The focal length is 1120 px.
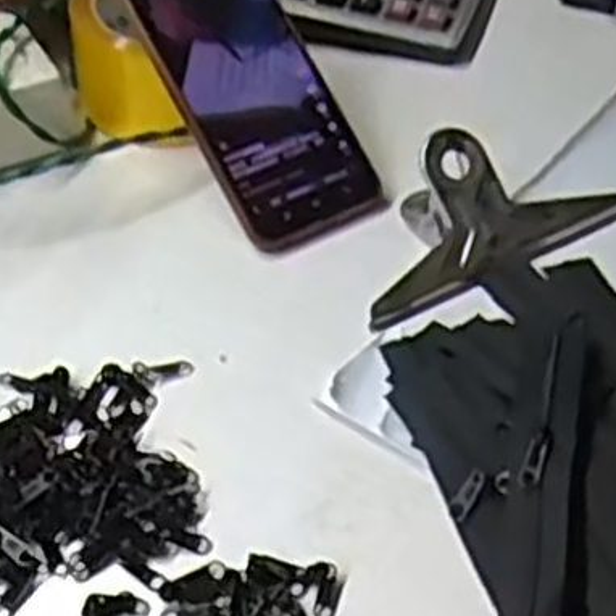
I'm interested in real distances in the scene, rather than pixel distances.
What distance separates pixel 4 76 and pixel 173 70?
8.9cm

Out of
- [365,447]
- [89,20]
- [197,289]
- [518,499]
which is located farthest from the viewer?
[89,20]

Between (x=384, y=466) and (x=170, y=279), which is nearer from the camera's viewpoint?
(x=384, y=466)

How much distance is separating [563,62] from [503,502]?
0.36m

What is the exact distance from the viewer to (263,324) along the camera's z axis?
20.15 inches

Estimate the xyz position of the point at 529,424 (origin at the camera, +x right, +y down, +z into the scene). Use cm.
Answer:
(8.5, 4.5, 42.8)

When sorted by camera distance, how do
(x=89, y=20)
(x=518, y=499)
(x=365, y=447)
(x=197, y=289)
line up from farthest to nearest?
(x=89, y=20) → (x=197, y=289) → (x=365, y=447) → (x=518, y=499)

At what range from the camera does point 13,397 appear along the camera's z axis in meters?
0.47

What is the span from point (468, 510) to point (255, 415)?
10.2 cm

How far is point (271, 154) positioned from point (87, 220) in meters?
0.10

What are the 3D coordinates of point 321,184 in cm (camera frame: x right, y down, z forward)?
(0.7, -6.0, 55.6)

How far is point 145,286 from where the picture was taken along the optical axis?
0.52 metres

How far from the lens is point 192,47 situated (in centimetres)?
56.1

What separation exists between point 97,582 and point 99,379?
0.10 meters

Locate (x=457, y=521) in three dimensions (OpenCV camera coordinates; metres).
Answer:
(0.057, 0.082, 0.424)

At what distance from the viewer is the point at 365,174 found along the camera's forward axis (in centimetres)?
56.5

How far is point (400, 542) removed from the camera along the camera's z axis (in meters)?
0.42

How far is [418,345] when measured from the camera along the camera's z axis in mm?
482

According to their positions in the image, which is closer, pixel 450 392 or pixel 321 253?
pixel 450 392

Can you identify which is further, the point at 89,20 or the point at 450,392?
the point at 89,20

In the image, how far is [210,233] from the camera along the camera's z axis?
54.5cm

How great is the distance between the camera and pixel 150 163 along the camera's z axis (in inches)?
22.05

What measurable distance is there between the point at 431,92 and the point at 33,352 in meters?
0.30
